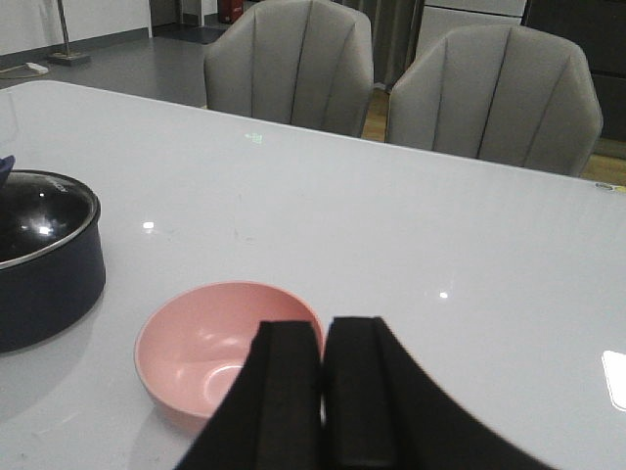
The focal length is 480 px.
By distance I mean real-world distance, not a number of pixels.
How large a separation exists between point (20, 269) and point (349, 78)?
1031 mm

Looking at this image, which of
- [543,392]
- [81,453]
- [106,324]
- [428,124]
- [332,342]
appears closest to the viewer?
[332,342]

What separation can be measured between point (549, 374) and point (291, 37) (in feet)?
3.823

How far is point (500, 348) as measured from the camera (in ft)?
1.466

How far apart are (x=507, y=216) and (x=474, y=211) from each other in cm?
4.3

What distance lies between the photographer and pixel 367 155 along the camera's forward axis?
2.715 ft

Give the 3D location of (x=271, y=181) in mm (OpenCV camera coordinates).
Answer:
(-58, -62, 714)

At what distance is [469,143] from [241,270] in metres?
0.915

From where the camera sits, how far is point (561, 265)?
1.878 ft

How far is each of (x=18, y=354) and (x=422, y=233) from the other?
1.475ft

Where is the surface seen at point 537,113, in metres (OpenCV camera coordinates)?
(0.541, -0.263, 1.156)

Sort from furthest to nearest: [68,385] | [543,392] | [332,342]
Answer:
[543,392] → [68,385] → [332,342]

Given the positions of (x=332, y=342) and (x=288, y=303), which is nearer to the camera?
(x=332, y=342)

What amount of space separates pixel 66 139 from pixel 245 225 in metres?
0.399

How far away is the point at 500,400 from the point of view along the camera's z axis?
15.52 inches

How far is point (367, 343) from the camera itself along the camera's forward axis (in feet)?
0.330

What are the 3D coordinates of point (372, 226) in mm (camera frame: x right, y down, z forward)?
(80, 4, 621)

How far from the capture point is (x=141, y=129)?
0.857m

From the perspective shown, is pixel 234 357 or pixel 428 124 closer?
pixel 234 357

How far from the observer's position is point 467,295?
1.679 ft

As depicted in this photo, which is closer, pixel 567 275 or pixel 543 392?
pixel 543 392

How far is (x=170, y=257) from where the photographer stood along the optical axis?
1.747 ft

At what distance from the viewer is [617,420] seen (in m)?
0.385
